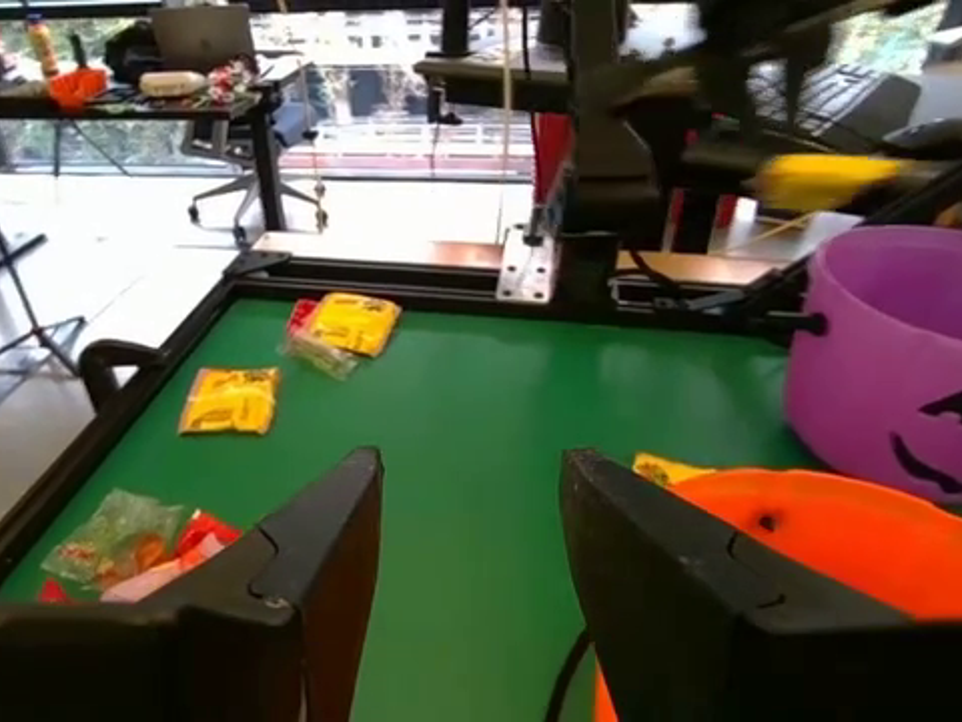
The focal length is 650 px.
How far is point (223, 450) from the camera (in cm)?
49.7
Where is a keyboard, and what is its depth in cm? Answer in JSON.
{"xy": [856, 99], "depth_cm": 90.9}
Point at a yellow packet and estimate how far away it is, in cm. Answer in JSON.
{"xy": [233, 392], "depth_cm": 54.1}
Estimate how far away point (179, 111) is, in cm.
177.6
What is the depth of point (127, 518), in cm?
43.0
